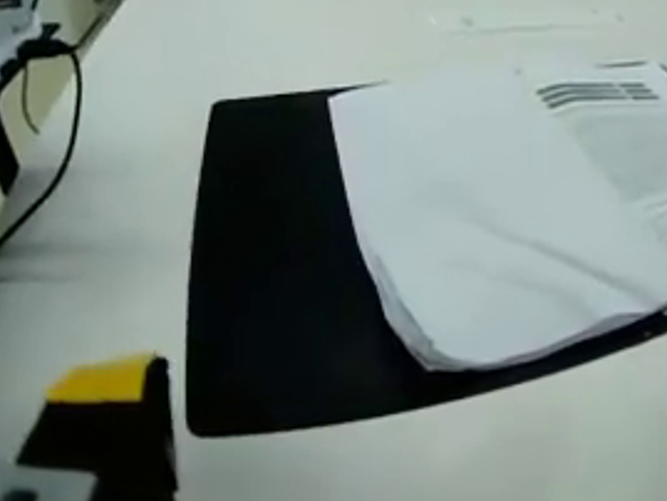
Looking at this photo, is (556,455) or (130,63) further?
(130,63)

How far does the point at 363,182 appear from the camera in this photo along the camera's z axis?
374 mm

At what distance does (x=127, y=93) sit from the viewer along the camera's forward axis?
1.634 ft

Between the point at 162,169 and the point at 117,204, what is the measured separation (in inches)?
1.93

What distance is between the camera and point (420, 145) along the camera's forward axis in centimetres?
39.6

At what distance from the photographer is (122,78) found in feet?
1.716

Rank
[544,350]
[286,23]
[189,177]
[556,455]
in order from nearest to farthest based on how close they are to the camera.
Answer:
[556,455], [544,350], [189,177], [286,23]

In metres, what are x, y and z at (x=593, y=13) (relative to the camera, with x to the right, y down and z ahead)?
(0.353, -0.320, 0.596)

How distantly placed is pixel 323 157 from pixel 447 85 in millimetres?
149

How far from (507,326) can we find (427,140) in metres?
0.185

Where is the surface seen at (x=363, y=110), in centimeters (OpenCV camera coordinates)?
(2.5, -12.1, 44.1)

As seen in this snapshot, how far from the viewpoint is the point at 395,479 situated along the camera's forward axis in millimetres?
228

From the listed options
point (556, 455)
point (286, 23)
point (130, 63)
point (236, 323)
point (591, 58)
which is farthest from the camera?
point (286, 23)

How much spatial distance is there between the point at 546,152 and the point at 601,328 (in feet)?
0.550

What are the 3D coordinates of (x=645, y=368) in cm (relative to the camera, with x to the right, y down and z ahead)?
(16.3, 7.4, 24.5)

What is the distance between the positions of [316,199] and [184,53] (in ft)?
1.006

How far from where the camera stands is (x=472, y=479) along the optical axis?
0.730ft

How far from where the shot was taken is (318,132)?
16.78 inches

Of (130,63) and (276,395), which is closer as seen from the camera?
(276,395)

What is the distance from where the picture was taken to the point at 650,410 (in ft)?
0.746

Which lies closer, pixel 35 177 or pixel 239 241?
pixel 239 241

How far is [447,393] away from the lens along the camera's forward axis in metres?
0.257

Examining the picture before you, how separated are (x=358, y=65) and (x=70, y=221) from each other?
32.0 cm
